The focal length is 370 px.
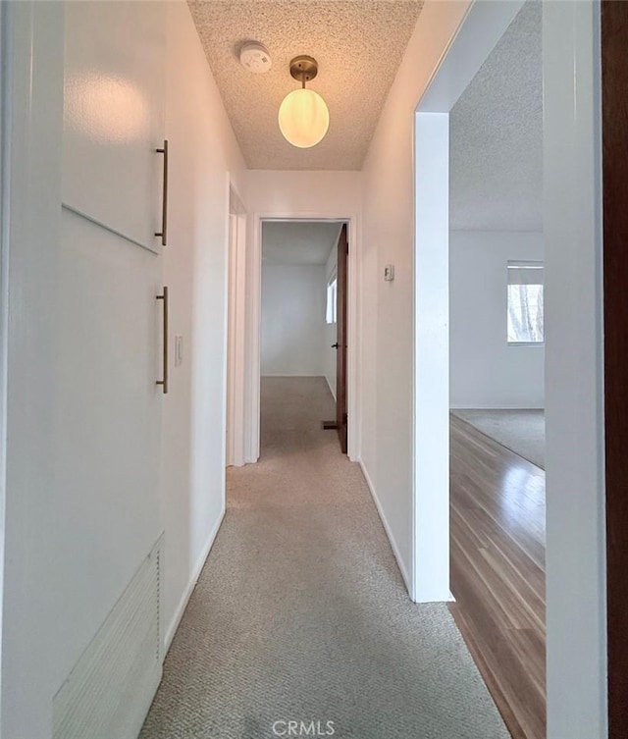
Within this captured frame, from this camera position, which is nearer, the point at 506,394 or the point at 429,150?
the point at 429,150

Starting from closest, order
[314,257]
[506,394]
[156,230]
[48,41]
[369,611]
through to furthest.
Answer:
[48,41] < [156,230] < [369,611] < [506,394] < [314,257]

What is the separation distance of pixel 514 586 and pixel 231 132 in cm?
305

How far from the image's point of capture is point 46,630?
0.53 meters

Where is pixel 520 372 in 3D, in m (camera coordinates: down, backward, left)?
(0.05, -5.63, -3.17)

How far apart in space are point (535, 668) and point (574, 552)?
104cm

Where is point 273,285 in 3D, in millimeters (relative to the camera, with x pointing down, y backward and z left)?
(-2052, -8906, 990)

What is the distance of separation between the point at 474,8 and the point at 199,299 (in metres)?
1.43

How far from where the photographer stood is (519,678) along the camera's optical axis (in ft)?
3.97

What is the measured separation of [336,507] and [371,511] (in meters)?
0.23

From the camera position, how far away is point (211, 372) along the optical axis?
2.04 metres

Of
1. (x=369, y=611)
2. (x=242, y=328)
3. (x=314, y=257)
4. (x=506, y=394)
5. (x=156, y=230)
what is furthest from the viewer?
(x=314, y=257)

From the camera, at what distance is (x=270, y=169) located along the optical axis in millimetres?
3127

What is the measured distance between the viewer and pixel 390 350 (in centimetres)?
209

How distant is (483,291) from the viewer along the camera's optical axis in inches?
217

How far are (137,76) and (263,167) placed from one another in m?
2.34

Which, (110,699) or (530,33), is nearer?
(110,699)

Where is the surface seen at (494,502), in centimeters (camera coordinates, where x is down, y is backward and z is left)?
(91, -249, -122)

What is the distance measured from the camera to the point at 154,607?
1.11m

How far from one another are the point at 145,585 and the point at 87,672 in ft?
0.95

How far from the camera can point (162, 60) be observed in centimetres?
113

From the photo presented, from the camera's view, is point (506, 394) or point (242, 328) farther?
point (506, 394)

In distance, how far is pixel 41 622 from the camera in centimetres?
52
